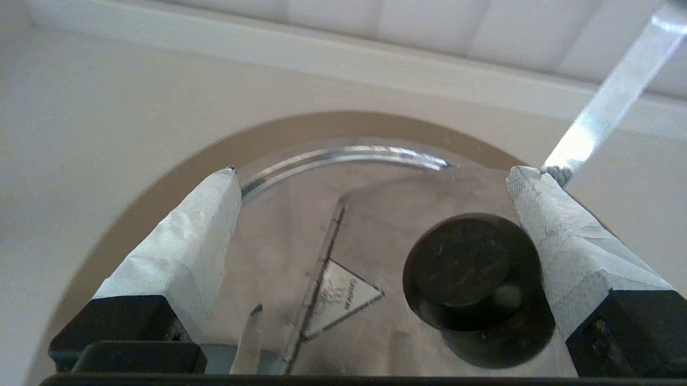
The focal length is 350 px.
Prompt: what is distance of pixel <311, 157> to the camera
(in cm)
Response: ~22.0 cm

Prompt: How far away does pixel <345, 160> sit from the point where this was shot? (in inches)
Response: ~8.9 in

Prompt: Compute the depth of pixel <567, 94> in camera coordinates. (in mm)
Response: ~296 mm

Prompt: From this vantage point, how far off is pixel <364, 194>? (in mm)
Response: ~214 mm

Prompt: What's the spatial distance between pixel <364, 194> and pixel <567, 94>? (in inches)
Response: ~8.5 in

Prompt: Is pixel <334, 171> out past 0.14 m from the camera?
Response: Yes

